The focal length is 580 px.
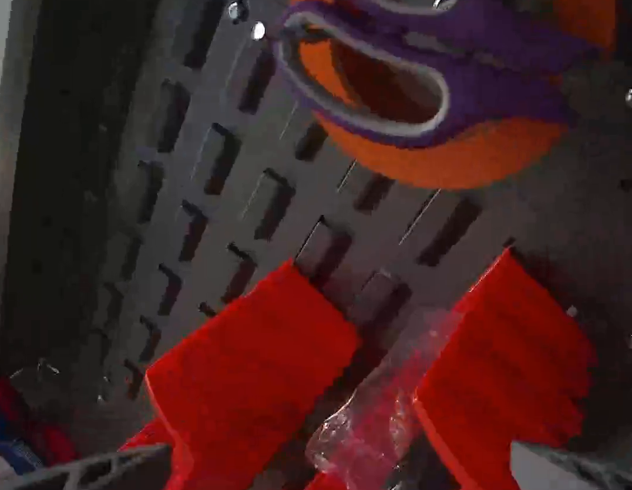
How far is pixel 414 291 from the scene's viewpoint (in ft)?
1.170

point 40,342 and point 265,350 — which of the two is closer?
point 265,350

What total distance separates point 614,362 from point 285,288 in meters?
0.204

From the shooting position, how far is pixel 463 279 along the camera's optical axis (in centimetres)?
33.5

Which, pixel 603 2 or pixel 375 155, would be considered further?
pixel 375 155

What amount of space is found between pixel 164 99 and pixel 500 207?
246 millimetres

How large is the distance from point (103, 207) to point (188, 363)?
0.840ft

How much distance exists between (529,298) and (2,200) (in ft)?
2.560

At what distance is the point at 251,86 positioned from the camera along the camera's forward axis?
0.369m

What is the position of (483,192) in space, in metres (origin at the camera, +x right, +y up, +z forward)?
(0.091, 0.030, 0.311)

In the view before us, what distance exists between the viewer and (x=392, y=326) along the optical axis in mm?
376

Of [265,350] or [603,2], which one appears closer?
[603,2]

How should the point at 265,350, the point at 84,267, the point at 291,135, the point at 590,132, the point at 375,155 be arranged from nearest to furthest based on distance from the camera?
the point at 375,155 → the point at 590,132 → the point at 265,350 → the point at 291,135 → the point at 84,267

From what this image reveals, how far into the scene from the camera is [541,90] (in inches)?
6.55

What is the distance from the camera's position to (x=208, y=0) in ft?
1.193

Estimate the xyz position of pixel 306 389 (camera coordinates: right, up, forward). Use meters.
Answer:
(-0.006, -0.083, 0.328)

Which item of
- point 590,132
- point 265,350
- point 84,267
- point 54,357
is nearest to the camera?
point 590,132

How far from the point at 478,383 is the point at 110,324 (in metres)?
0.438

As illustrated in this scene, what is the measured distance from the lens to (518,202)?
11.91 inches

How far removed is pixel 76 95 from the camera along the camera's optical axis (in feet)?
1.540

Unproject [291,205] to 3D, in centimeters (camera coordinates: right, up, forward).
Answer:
(-1.7, 2.8, 39.0)

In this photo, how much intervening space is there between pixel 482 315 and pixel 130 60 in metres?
0.319

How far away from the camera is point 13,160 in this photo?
2.502 feet
